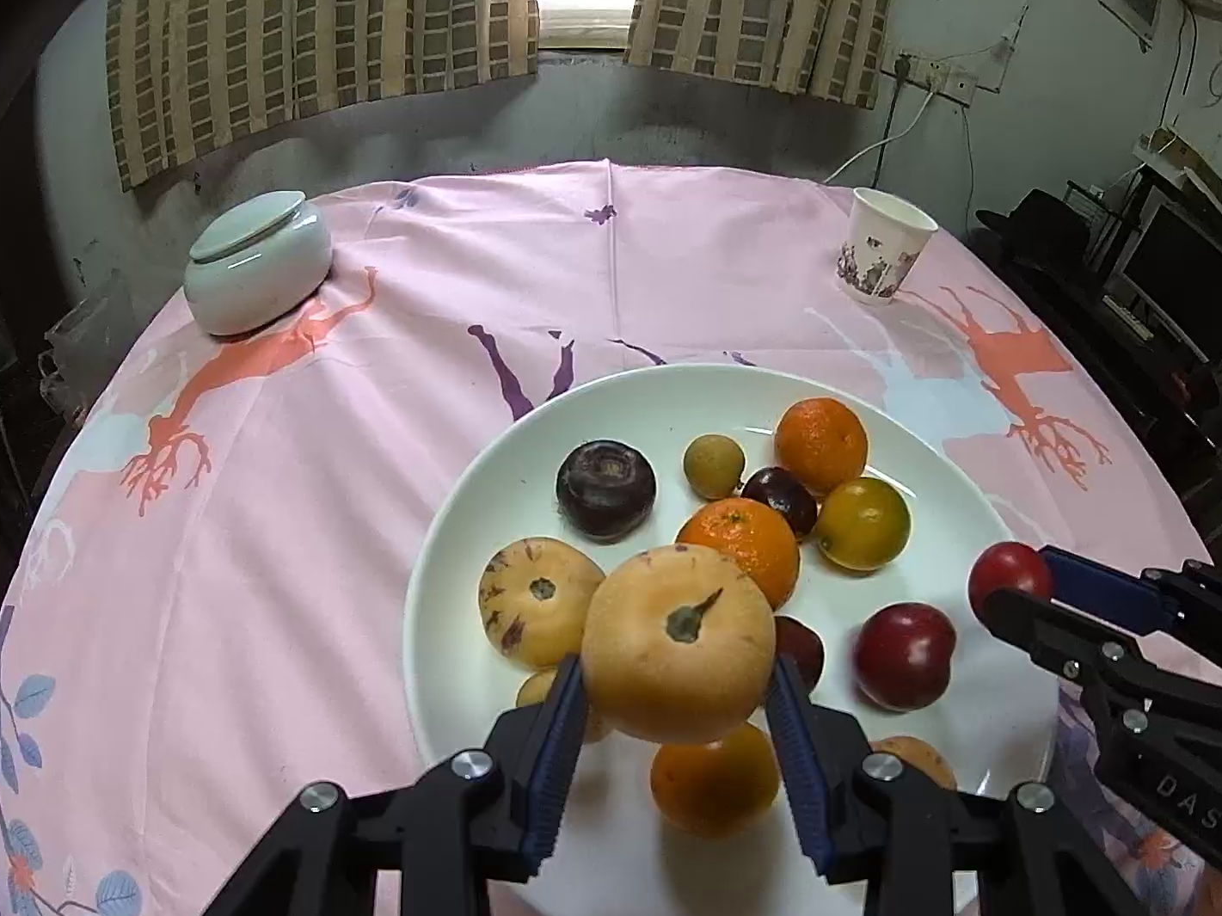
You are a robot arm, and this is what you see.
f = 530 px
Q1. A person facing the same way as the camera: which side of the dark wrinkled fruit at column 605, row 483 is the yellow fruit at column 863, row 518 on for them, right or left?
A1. Right.

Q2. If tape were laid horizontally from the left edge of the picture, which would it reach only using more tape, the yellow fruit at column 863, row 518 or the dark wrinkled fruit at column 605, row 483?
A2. The yellow fruit.

